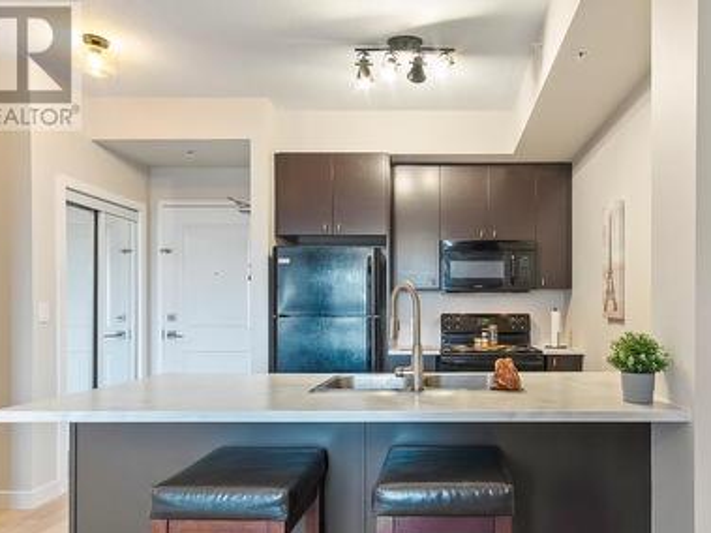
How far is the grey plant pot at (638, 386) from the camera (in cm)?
166.5
